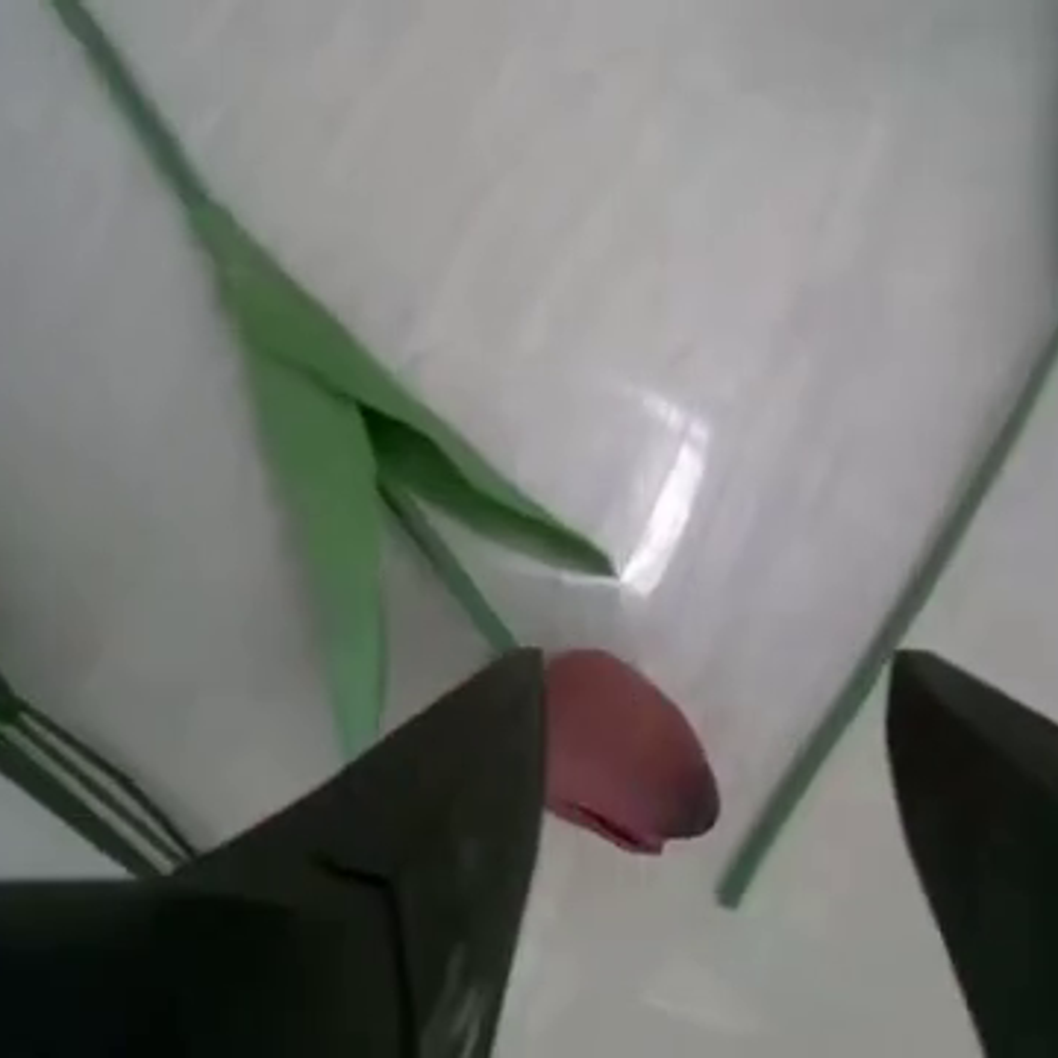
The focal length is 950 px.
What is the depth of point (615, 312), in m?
0.211
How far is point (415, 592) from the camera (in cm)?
19.5
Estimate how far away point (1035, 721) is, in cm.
8.6
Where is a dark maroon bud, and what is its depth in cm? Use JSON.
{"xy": [627, 753], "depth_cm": 18.2}
